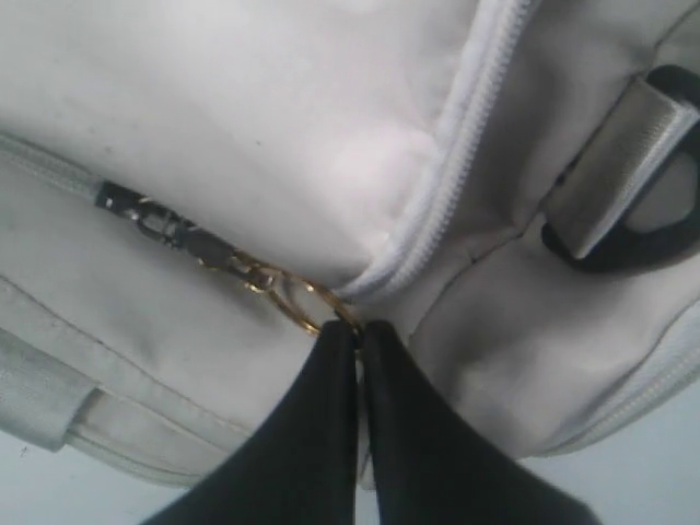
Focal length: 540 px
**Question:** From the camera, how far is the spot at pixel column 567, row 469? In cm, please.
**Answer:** 30.4 cm

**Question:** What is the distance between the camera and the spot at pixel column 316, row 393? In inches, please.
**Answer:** 3.5 in

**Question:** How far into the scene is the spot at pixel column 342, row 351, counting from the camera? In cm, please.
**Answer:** 10.8 cm

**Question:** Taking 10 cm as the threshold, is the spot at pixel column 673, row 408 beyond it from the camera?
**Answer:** yes

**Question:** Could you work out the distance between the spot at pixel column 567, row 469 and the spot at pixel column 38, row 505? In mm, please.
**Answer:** 284 mm

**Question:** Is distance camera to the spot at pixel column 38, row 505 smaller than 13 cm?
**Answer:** no

